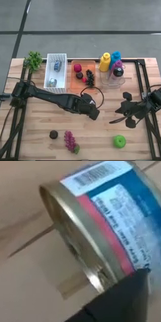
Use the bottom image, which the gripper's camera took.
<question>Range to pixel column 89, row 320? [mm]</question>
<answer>The depth is 71 mm.</answer>
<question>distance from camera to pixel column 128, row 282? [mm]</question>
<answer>It's about 92 mm away.</answer>
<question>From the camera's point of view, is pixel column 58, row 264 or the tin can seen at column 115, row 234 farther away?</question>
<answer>Pixel column 58, row 264, I'd say.</answer>
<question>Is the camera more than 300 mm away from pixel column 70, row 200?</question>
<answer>no</answer>
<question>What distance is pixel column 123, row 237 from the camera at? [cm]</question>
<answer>It's roughly 14.8 cm from the lens.</answer>
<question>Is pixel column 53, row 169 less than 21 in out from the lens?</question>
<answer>yes</answer>
